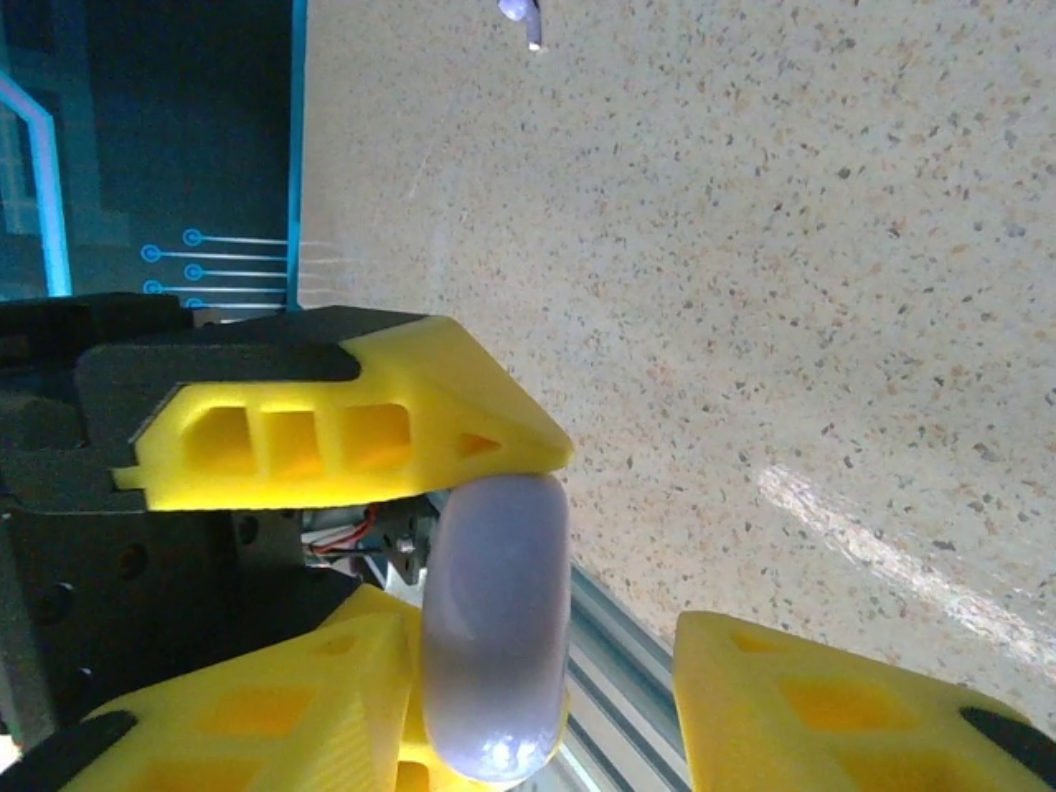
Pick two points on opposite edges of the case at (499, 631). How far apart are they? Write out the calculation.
True span ~ 2.1 cm
Edges: (423, 631), (568, 631)
Apparent span = 568 - 423 = 145 px
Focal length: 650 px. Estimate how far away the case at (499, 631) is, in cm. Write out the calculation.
Distance from the camera = focal length * true span / apparent span = 650 * 2.1 / 145 = 9.4 cm
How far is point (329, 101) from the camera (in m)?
0.549
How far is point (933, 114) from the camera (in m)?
0.170
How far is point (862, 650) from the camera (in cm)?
19.8
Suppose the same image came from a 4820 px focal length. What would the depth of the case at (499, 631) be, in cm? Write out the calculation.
Distance from the camera = focal length * true span / apparent span = 4820 * 2.1 / 145 = 69.8 cm
